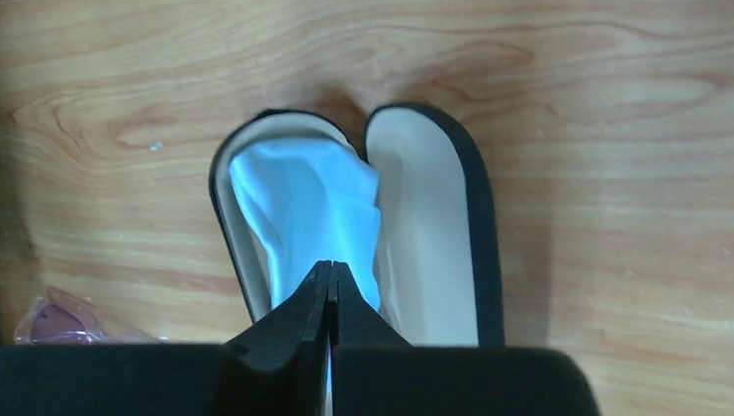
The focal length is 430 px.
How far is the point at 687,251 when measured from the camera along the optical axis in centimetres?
15.0

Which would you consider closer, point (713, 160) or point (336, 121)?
point (713, 160)

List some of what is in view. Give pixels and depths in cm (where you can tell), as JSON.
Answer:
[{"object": "open dark glasses case", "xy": [482, 219]}, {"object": "light blue cloth", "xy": [305, 203], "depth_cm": 16.7}, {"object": "sunglasses", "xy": [62, 322], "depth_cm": 31.0}]

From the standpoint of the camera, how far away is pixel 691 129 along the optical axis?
13.5cm

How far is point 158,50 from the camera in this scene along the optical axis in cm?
18.9

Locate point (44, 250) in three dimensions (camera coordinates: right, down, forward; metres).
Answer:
(-0.238, 0.031, 0.301)

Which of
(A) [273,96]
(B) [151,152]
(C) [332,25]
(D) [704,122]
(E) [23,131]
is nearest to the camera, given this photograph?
(D) [704,122]

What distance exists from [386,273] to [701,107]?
0.122 m

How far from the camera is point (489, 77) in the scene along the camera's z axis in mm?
148

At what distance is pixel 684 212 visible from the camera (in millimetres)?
145

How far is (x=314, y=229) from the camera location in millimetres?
169

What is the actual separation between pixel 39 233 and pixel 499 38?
0.326 metres

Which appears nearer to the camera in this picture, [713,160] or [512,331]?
[713,160]

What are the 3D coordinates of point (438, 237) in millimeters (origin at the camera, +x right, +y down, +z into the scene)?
(29, 12, 171)

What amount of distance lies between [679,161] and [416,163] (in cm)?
8.5

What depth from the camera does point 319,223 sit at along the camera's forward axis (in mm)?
169

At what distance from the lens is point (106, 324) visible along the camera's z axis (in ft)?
1.033

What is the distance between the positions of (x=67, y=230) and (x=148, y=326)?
0.086 meters
